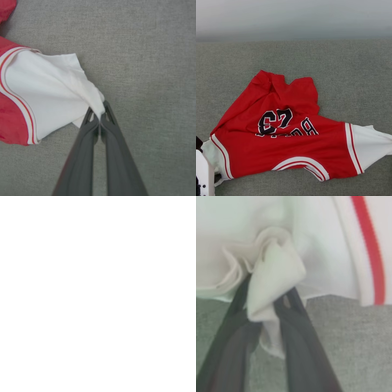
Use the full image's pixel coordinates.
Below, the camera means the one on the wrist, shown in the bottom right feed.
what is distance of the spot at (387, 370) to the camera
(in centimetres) 13.1 cm
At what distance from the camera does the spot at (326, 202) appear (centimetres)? 7.7 cm
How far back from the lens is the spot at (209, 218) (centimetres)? 7.2 cm
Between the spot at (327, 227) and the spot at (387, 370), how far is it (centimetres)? 8.5 cm
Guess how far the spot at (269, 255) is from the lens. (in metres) 0.080 m
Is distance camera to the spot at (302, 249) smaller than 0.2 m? Yes
